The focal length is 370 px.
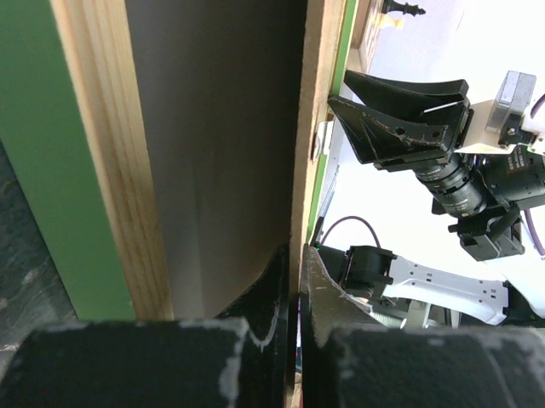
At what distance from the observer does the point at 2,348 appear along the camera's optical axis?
0.085 m

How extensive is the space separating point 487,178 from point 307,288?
357 millimetres

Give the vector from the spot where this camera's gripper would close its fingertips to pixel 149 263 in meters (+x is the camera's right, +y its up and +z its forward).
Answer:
(-0.041, 0.003, -0.050)

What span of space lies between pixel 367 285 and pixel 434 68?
455mm

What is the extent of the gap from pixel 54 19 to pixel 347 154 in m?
0.863

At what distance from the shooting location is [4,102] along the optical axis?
0.067m

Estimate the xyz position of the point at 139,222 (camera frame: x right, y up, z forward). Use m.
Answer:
(-0.032, -0.004, 0.090)

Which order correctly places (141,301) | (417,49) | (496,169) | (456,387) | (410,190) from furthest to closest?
(410,190), (417,49), (496,169), (141,301), (456,387)

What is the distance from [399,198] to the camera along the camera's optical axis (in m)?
0.902

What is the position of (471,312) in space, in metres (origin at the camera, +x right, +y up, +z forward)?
(0.328, -0.180, 0.583)

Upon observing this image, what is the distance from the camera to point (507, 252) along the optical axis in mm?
416

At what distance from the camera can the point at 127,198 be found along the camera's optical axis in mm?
84

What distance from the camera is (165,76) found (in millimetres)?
108

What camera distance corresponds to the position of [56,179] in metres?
0.076

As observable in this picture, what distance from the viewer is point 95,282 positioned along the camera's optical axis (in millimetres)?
94

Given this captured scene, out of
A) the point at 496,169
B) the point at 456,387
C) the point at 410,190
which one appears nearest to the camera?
the point at 456,387

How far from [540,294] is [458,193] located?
24.4 centimetres

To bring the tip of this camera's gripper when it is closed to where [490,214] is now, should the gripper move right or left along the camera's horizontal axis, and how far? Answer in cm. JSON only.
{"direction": "right", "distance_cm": 23.9}

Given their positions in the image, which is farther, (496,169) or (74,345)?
(496,169)

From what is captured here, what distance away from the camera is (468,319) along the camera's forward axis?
2.044ft

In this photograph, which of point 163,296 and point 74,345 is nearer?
point 74,345

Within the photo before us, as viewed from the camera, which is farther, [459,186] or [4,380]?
[459,186]

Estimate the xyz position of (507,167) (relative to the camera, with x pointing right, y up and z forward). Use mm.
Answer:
(239, 38, 355)

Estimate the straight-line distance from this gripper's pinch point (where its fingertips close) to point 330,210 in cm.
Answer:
84.9

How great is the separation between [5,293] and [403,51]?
78.7 cm

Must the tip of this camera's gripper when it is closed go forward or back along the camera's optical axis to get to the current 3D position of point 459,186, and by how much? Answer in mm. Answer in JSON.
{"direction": "forward", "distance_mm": 232}

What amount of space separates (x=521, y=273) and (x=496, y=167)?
0.190 meters
